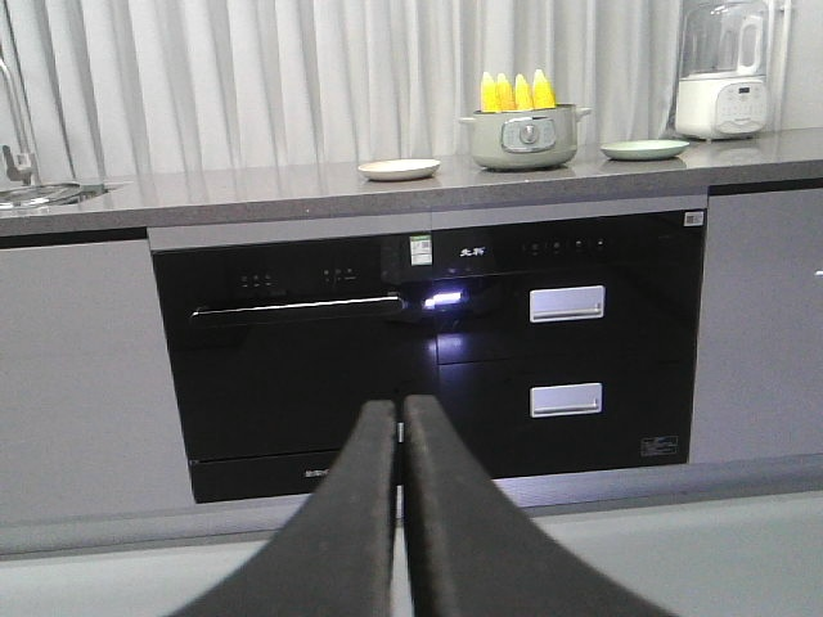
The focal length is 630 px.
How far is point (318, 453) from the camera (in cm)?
148.5
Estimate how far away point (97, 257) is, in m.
1.316
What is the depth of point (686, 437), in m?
1.526
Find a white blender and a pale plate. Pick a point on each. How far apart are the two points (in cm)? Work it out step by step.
White blender: pixel (722, 89), depth ≈ 168.6 cm
Pale plate: pixel (395, 170), depth ≈ 141.8 cm
Difference across the image ≈ 89.6 cm
Depth difference = 168.6 − 141.8 = 26.8 cm
Total distance = √(difference across the image² + depth difference²) = √(89.6² + 26.8²) = 93.5 cm
